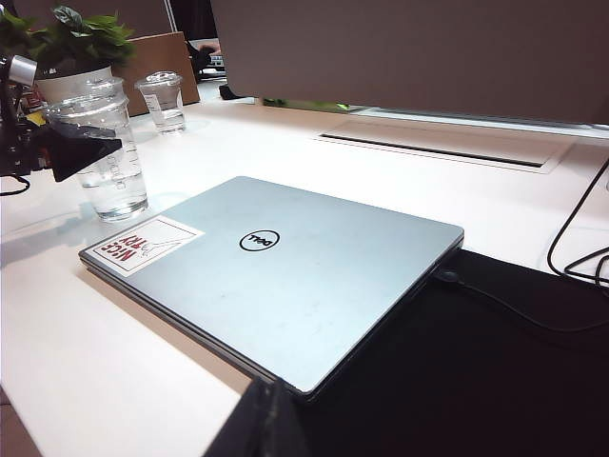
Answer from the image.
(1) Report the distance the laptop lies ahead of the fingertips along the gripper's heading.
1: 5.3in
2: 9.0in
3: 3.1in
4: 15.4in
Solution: 2
